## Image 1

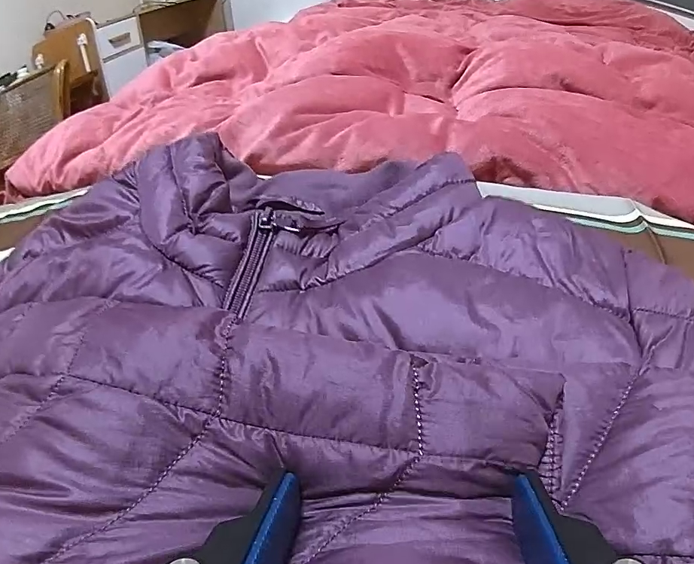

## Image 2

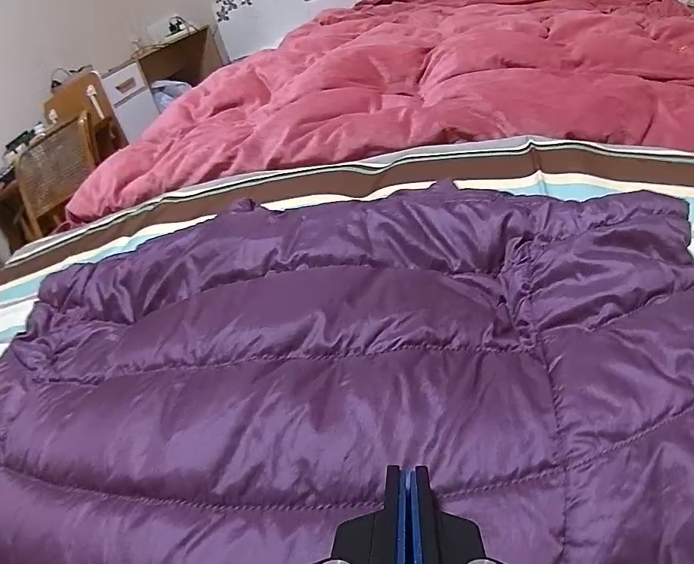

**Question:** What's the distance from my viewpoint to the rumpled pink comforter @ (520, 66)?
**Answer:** 64.7 cm.

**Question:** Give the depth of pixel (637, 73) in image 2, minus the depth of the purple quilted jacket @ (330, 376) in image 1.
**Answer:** 46.7 cm.

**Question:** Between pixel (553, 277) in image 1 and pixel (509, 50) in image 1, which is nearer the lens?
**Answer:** Pixel (553, 277) in image 1.

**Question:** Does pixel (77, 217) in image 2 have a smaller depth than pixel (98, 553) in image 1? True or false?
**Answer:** False.

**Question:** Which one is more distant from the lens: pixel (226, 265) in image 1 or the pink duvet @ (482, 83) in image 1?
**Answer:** The pink duvet @ (482, 83) in image 1.

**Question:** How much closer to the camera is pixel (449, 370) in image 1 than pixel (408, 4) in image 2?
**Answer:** 157.4 cm.

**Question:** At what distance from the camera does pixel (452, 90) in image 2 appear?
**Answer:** 61.4 cm.

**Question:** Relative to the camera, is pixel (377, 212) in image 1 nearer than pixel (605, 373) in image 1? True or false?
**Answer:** False.

